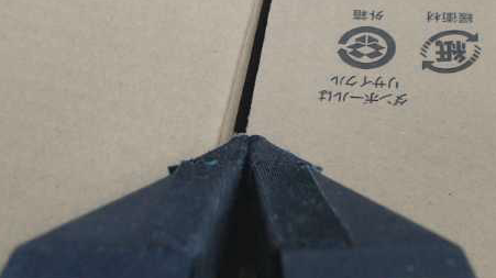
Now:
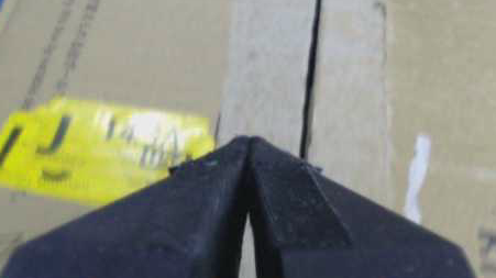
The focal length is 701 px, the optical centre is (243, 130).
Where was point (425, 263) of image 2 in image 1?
on the gripper
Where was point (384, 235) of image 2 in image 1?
on the gripper
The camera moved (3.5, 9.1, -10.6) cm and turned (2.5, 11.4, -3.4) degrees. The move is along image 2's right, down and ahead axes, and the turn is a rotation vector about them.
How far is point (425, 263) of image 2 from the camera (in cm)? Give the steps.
Match in image 1: it moves with the camera, so can't triangulate
Depth ≈ 7.5 cm
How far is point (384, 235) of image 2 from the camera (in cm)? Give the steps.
Match in image 1: it moves with the camera, so can't triangulate
Depth ≈ 8.4 cm
